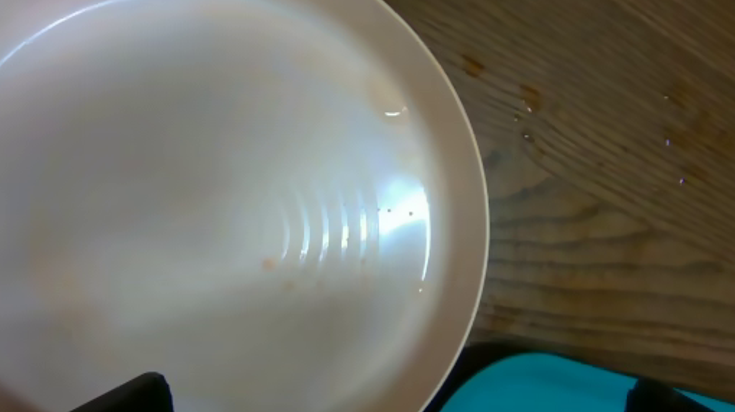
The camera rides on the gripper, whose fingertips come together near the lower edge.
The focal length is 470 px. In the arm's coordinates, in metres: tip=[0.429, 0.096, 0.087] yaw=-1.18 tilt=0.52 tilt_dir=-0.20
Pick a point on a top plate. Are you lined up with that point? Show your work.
Top plate: at (209, 202)
Where the gripper would land: (325, 313)
Gap right in the image ≈ -0.042 m
Gap up in the image ≈ 0.042 m
Image right, in the arm's axes = (cos(yaw), sin(yaw)) = (cos(-1.18), sin(-1.18)) = (0.381, -0.925)
Image up, in the arm's axes = (-sin(yaw), cos(yaw)) = (0.925, 0.381)
Move = gap right × image right + gap up × image up = -0.042 × (0.381, -0.925) + 0.042 × (0.925, 0.381) = (0.023, 0.055) m
Goal = tip + move = (0.429, 0.096) + (0.023, 0.055) = (0.452, 0.151) m
Distance to move = √(0.023² + 0.055²) = 0.060 m
Lined up (within 0.02 m)? 0.060 ≥ 0.02, so no
